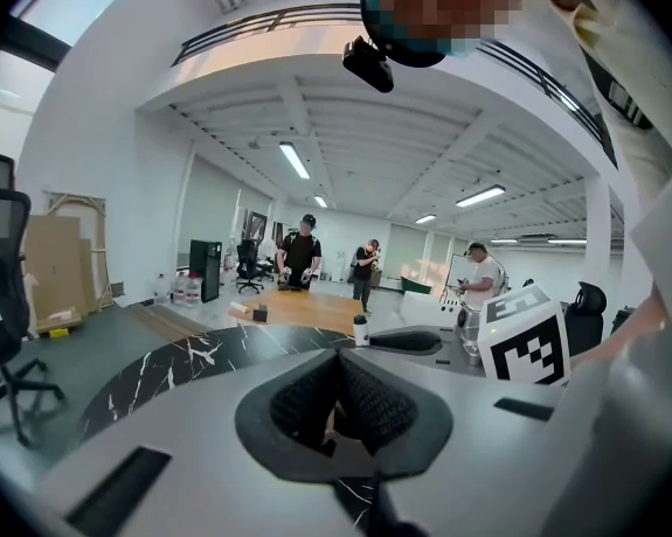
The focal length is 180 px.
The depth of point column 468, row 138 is 1423 millimeters.
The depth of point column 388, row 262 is 4722 millimeters.
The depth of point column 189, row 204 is 2401 millimeters.
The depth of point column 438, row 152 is 1929 millimeters.
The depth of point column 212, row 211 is 2944 millimeters.
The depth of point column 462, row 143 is 1541 millimeters.
